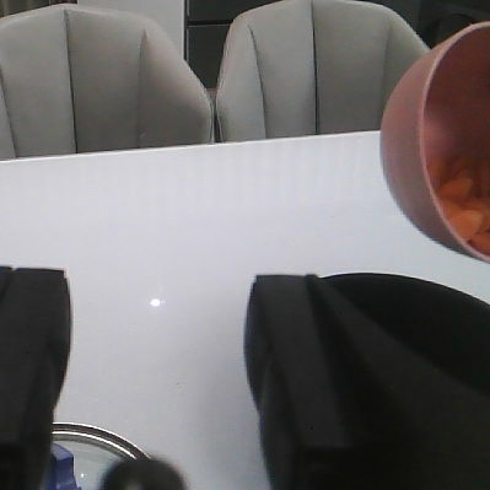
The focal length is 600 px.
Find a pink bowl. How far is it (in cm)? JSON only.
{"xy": [442, 113], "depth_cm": 38.3}
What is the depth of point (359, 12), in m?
1.23
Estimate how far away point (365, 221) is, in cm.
70.1
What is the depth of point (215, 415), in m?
0.44
